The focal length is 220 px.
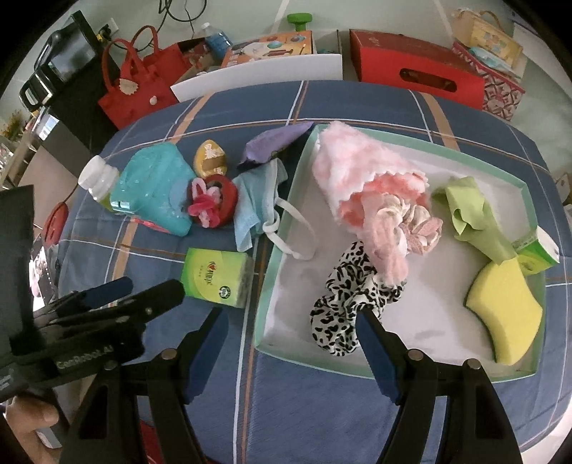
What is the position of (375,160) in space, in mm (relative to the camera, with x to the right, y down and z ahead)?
(59, -63, 135)

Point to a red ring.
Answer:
(229, 195)

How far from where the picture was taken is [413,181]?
0.149 meters

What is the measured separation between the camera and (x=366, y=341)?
0.093 m

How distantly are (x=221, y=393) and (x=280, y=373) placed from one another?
0.205ft

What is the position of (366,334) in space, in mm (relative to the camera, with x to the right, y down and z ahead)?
(36, 39, 93)

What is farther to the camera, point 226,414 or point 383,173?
point 226,414

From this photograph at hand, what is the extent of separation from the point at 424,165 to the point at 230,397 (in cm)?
31.8

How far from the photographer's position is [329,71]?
0.328 meters

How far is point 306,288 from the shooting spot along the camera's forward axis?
0.187 metres

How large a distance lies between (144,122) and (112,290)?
1.522 feet

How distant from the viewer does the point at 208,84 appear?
373 mm

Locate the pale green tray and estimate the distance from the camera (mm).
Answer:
[266,278], 168 mm

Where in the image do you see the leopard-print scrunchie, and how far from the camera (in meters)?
(343,307), 0.149 meters

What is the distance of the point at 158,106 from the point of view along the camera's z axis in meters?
0.428

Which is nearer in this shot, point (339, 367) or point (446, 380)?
point (446, 380)

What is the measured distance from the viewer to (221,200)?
217 millimetres

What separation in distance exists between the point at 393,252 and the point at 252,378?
0.153 m

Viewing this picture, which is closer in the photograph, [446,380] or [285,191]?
[446,380]

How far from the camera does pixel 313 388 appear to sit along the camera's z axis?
6.19 inches
